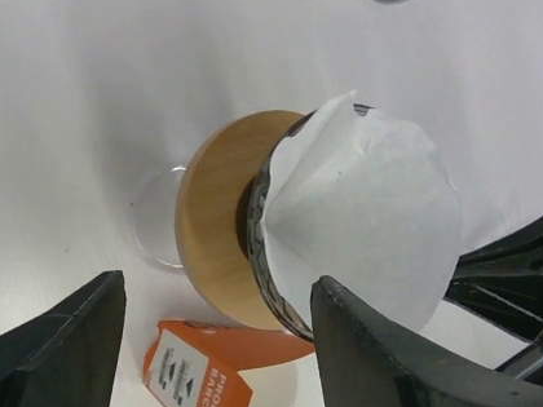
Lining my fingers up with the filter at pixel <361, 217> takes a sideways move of 2.3 inches to the right.
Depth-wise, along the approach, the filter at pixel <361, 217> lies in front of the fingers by 2.1 inches.
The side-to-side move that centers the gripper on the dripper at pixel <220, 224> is 0.1 inches to the right.
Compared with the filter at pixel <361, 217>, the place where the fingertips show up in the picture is lower.
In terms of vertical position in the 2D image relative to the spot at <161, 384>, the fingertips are further up.
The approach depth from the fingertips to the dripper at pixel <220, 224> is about 3.3 inches.
